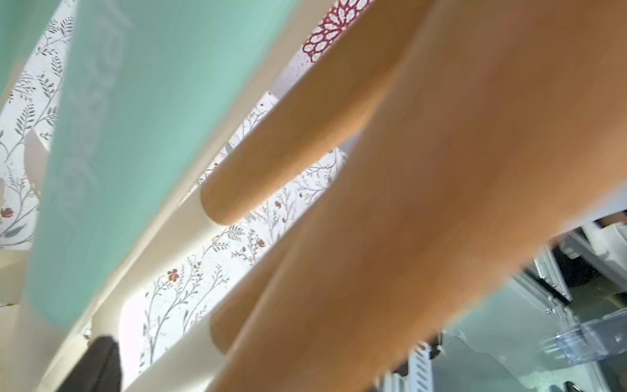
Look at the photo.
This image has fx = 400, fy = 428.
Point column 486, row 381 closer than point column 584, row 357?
Yes.
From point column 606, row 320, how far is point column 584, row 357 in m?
0.075 m.
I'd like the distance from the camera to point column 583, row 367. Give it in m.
0.920 m.
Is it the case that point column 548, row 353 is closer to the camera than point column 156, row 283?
No.
